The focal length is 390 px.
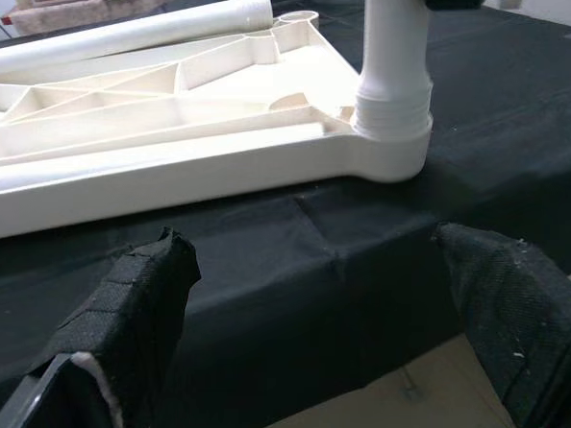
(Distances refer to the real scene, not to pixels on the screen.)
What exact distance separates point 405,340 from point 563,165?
0.470ft

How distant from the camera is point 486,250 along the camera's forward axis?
0.081 meters

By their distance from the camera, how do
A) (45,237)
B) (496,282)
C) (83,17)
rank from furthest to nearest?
1. (83,17)
2. (45,237)
3. (496,282)

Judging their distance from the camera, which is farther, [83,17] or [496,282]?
[83,17]

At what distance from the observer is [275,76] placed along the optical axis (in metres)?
0.380

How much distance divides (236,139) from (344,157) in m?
0.069

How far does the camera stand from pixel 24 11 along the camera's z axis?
0.952 m

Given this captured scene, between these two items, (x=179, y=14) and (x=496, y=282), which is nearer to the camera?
(x=496, y=282)

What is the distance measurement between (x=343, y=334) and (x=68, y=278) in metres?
0.154

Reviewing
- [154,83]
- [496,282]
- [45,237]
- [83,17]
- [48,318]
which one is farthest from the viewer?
[83,17]

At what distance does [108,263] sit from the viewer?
0.222m

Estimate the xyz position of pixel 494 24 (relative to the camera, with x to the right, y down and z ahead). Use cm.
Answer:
(25.1, -22.8, 45.6)

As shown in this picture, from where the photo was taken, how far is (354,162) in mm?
241

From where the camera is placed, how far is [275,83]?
36.5cm

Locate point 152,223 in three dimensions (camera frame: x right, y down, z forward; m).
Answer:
(-0.083, 0.006, 0.243)

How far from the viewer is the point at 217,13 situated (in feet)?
1.462

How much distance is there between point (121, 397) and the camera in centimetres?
6.4

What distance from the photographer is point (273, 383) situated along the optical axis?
0.677 feet

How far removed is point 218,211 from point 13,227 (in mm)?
127

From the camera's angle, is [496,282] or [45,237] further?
[45,237]

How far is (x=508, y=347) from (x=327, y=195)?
17.4 centimetres

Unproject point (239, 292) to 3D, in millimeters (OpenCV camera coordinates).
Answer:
(-23, 39, 196)

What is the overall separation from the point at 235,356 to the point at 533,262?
0.153m
